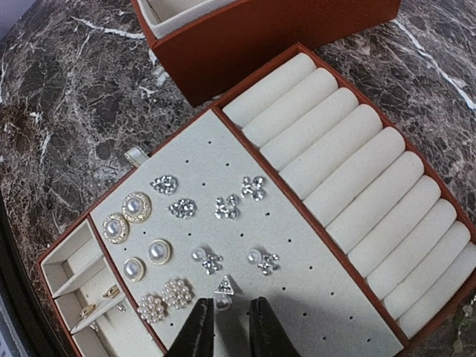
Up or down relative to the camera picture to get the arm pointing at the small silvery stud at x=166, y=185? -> up
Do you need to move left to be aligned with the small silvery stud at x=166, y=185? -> yes
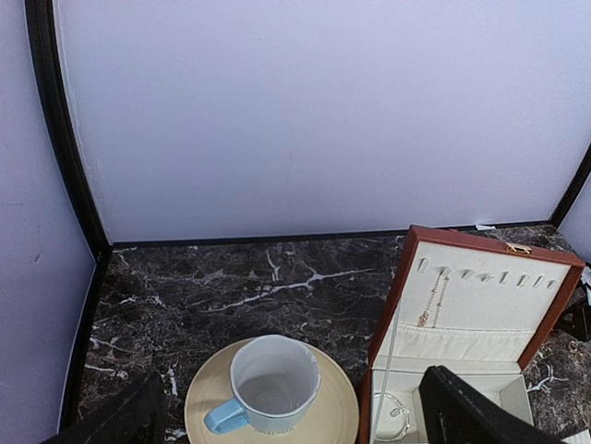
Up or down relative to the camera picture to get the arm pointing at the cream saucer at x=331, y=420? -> down
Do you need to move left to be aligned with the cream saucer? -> no
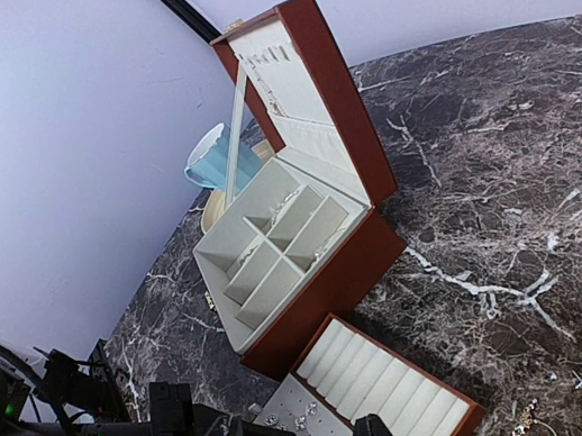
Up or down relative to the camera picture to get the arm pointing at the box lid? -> up
